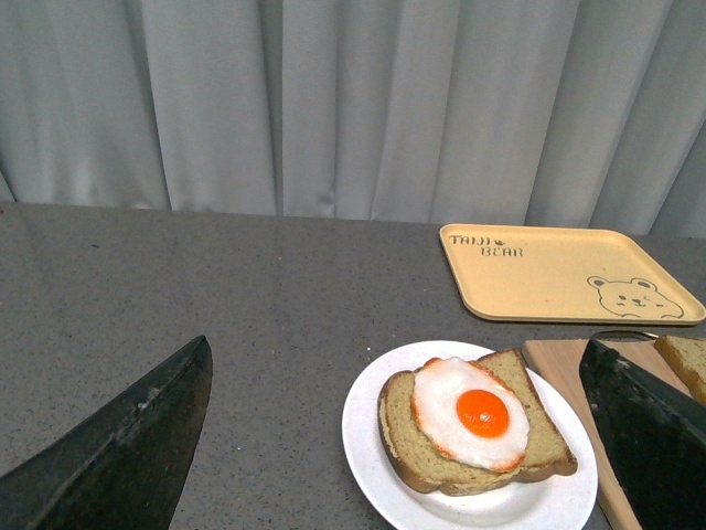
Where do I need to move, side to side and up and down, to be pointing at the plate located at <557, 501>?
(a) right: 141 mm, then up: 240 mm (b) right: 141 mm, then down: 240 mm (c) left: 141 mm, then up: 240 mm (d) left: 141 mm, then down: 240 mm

(b)

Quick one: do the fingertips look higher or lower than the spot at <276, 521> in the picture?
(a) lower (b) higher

(b)

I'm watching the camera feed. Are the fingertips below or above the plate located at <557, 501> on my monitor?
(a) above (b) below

(a)

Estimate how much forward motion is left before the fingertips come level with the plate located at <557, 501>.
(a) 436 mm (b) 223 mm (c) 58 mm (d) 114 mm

(d)

